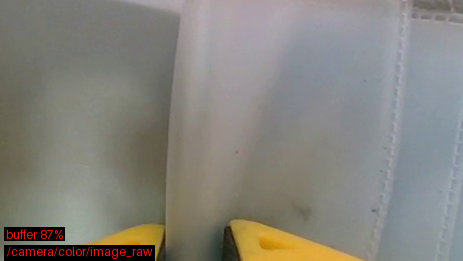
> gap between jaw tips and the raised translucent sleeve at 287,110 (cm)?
3.4 centimeters
